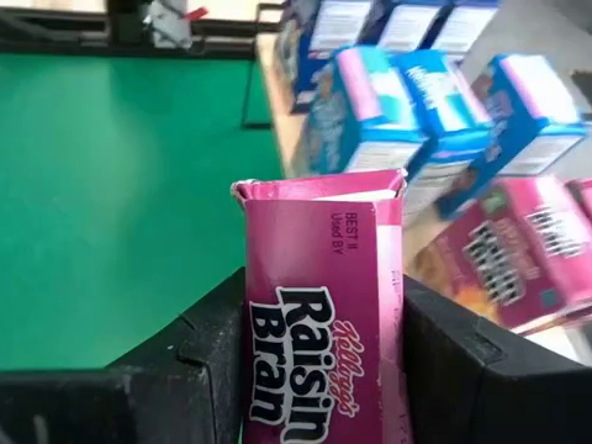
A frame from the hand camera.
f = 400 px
<question>Distance of the spot at 38,313 from the lens? (Unit: m)</question>
<answer>0.381m.</answer>
<question>Distance from camera to the pink Raisin Bran box seen at 324,313: does it exceed 0.05m? Return a boolean.</question>
<answer>True</answer>
<question>What distance separates the pink Raisin Bran box seen at 324,313 from the spot at 281,421? (Unit: m)</question>
<answer>0.022m.</answer>
<question>Which one is closer to the lens, the spot at 281,421 or the spot at 491,156, in this image?</question>
<answer>The spot at 281,421.</answer>
<question>Tell me if the spot at 429,98 is nearer to the camera than 0.11m. Return a boolean.</question>
<answer>False</answer>
<question>Is the spot at 5,64 out past 0.2m from the camera? Return a boolean.</question>
<answer>True</answer>
